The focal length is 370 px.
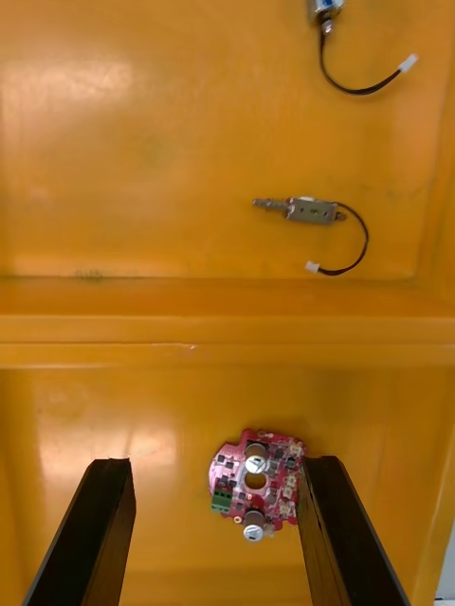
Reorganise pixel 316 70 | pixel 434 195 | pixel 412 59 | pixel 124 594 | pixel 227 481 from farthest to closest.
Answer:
pixel 124 594 > pixel 227 481 > pixel 434 195 > pixel 316 70 > pixel 412 59

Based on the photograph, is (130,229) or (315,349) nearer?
(315,349)

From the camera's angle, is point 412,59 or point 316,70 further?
point 316,70

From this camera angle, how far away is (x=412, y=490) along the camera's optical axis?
0.872ft

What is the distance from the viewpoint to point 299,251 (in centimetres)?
25.5

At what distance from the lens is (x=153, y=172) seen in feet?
0.775

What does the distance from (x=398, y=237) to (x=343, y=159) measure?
0.217 feet

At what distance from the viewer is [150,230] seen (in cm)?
24.6

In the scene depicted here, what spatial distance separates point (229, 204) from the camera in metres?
0.244

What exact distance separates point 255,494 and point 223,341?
170 mm

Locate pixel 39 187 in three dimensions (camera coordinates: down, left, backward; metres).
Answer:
(-0.068, 0.114, -0.235)

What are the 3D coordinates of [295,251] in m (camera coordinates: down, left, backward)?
(-0.029, -0.052, -0.255)

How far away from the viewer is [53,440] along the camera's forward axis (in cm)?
28.6

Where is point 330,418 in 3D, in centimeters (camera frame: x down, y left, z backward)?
(9.9, -8.8, -29.2)

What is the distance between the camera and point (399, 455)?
282 millimetres

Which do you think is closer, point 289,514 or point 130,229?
point 130,229

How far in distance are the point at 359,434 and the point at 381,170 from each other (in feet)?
0.661

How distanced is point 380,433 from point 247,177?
22.6 centimetres

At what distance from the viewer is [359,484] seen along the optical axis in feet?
1.024

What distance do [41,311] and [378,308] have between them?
0.616 ft

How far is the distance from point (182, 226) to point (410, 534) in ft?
0.903

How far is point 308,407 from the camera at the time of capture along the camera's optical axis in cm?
28.9

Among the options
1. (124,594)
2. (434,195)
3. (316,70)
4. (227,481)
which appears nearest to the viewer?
(316,70)
